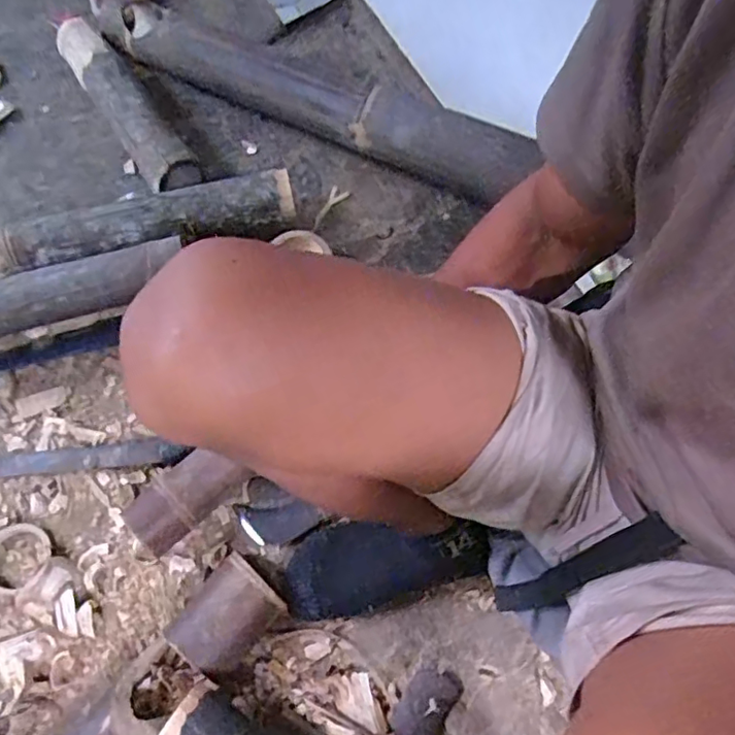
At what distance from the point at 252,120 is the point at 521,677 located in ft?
2.626

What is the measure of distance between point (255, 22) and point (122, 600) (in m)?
0.852

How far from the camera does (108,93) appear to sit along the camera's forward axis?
2.759 feet

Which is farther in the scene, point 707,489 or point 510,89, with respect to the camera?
point 510,89

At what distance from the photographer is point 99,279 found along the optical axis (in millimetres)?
709

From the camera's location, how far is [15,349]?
0.721 meters

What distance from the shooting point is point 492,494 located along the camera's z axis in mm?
404

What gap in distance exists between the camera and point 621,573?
0.400 m

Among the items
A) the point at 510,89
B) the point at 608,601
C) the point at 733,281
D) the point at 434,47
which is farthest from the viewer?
the point at 510,89

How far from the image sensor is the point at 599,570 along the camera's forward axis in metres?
0.421

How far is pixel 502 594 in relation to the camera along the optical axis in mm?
546

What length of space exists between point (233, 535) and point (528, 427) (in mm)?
389

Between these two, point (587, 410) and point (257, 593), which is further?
point (257, 593)

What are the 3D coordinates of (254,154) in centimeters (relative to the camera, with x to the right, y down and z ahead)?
(-16.1, -29.9, 86.6)

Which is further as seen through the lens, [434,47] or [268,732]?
[434,47]

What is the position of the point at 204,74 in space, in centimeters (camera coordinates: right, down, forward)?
(-24.1, -42.8, 90.9)

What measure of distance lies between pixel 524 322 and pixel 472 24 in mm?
904

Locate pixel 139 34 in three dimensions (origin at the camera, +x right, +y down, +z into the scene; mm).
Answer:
(-328, -476, 889)

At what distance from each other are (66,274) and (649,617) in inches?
26.83

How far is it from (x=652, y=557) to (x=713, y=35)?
0.298 m

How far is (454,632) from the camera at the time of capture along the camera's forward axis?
2.002ft

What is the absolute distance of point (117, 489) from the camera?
0.664 meters

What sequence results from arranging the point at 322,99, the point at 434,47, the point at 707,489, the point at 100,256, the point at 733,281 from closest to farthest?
the point at 733,281
the point at 707,489
the point at 100,256
the point at 322,99
the point at 434,47
